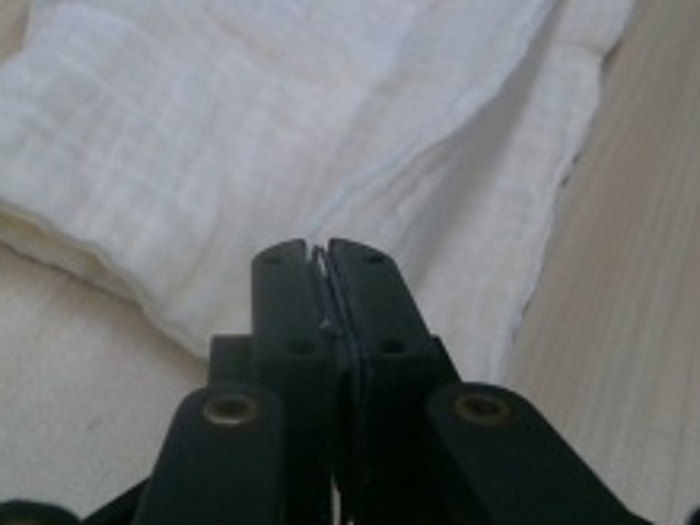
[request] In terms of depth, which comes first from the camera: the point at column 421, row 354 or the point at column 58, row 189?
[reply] The point at column 421, row 354.
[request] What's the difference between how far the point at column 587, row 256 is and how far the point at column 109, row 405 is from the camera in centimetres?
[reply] 5.4 cm.
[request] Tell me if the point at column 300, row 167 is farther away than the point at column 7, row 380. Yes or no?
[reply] Yes.
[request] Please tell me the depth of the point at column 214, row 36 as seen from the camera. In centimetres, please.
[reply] 17.9 cm.
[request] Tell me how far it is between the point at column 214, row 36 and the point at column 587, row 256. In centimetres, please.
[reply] 11.3 cm.
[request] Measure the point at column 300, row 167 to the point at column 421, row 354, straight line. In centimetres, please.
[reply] 9.9 cm.
